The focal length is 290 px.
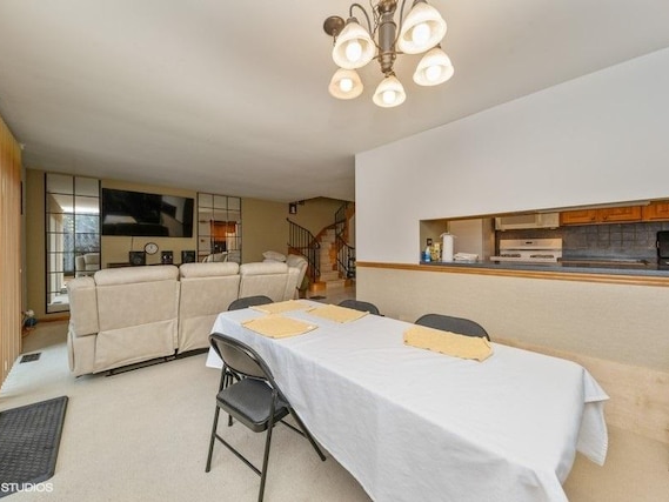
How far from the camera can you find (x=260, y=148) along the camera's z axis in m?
3.52

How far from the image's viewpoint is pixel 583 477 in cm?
160

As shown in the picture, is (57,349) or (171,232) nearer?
(57,349)

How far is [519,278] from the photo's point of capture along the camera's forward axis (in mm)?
2386

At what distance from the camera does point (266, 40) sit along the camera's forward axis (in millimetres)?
1662

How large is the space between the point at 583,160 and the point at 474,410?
7.21 ft

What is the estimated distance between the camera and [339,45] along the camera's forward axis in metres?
1.21

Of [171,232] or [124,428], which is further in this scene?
[171,232]

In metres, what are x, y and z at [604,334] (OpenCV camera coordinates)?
(1.87, 0.58, 2.03)

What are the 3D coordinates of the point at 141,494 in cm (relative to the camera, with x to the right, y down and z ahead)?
(-99, 124, 144)

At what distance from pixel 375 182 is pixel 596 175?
2.05m

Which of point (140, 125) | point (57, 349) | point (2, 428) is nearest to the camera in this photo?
point (2, 428)

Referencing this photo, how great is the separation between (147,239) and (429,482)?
640 cm

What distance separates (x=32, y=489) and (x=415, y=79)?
9.37 feet

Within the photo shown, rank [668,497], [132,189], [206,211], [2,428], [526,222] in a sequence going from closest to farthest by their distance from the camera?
[668,497], [2,428], [526,222], [132,189], [206,211]

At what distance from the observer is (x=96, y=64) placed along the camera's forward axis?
1.86 m

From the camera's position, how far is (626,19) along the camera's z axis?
158 cm

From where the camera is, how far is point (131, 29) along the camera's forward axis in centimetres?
157

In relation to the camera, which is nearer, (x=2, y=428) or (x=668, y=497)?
(x=668, y=497)

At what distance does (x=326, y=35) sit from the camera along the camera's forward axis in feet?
5.37

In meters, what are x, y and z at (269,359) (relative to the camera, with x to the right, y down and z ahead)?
(-0.37, 0.61, 1.60)

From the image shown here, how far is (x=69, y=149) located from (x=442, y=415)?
16.1ft

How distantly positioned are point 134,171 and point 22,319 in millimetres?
2627
